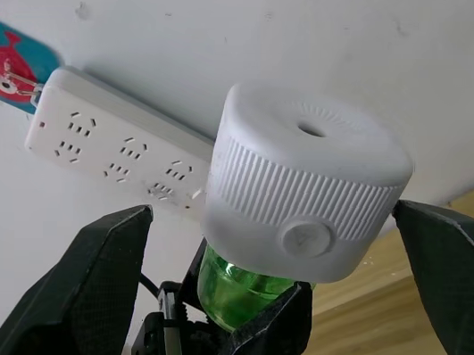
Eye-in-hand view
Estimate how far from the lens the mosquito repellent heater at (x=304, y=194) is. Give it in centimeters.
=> Roughly 8.1 centimeters.
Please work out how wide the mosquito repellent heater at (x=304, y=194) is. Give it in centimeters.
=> Roughly 5.0 centimeters.
